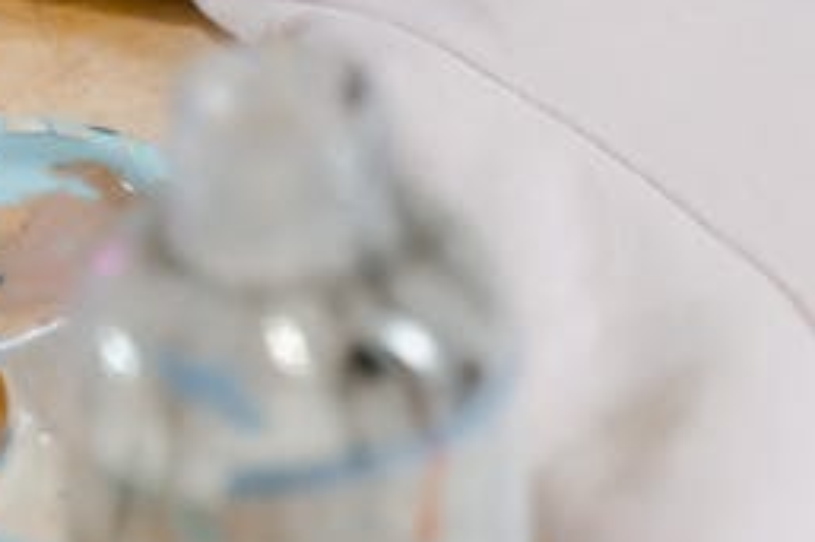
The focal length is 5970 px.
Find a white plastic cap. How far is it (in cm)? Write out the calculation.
Position in the image: (277, 166)
Edges: (261, 290), (293, 36)
Size in the image = sqrt((293 - 261)^2 + (290 - 36)^2) = 256 px
Actual size: about 2.4 cm
Distance from the camera = focal length * actual size / size in the image = 5970 * 2.4 / 256 = 56.0 cm
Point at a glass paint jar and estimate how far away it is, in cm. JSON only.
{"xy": [309, 496], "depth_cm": 55.9}
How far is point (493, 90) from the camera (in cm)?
70.9
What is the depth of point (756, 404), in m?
0.64
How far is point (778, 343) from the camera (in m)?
0.66
